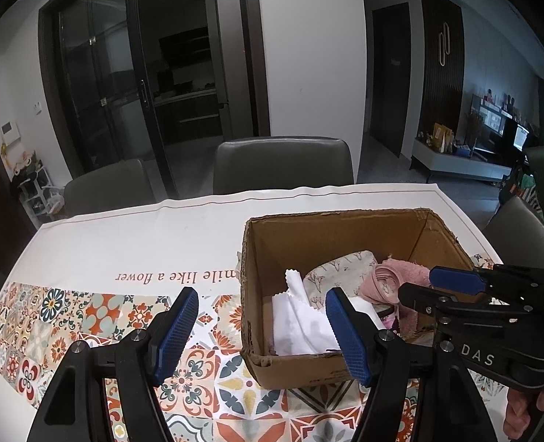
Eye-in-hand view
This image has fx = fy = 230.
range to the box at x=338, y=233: 24.7 centimetres
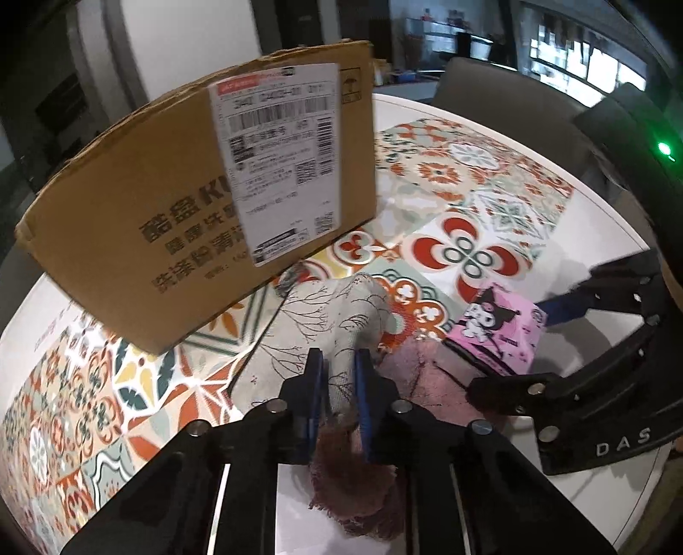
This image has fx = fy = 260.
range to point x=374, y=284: 14.5 centimetres
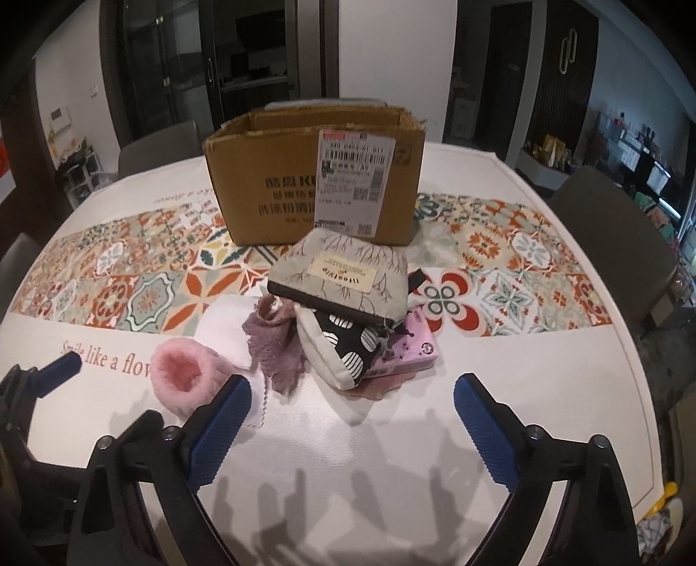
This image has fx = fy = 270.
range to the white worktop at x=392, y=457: 18.2 centimetres
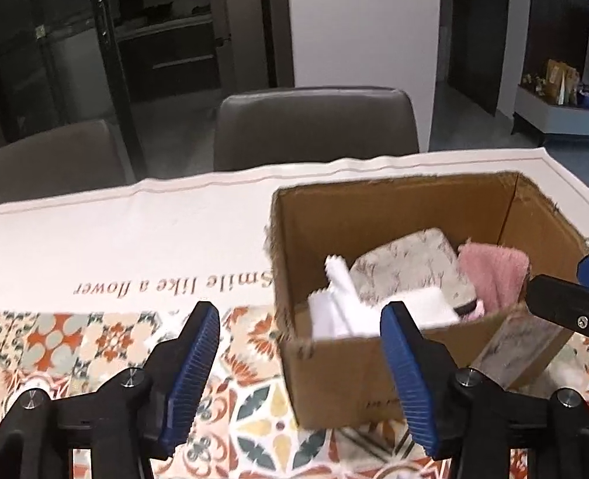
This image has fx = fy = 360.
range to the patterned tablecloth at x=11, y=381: 30.3 centimetres
